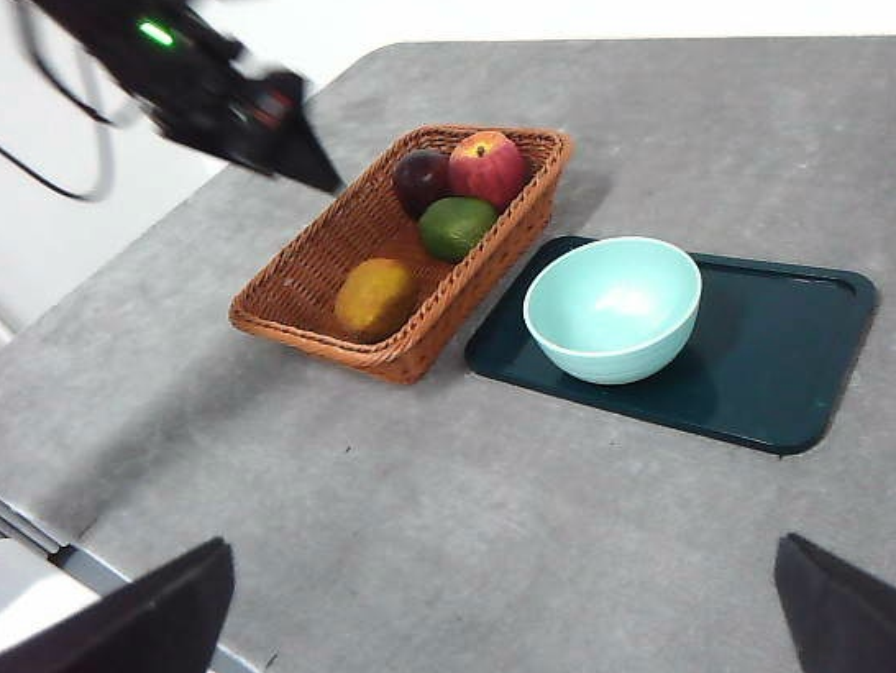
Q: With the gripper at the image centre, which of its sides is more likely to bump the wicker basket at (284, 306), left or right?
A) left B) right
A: A)
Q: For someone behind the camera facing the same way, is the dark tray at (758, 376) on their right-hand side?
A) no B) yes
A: B)
